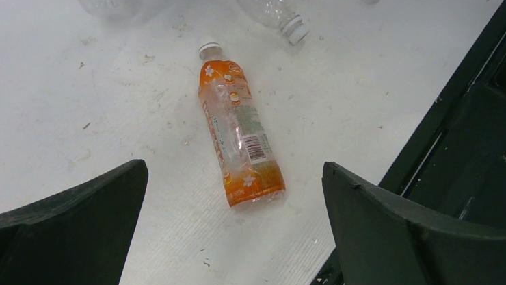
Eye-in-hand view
Prompt: open gripper how much for the orange bottle at <240, 140>? Roughly is fine. Don't use digits.
Response: six centimetres

Prompt: Please report the distance between the lens and the orange bottle at <240, 140>. Roughly is fine. Don't use digits.
Response: thirty-three centimetres

Prompt: Any idea how far the orange bottle at <240, 140> is from the whitish cap at <295, 28>? Roughly is fine. Don't use digits.
Response: nineteen centimetres

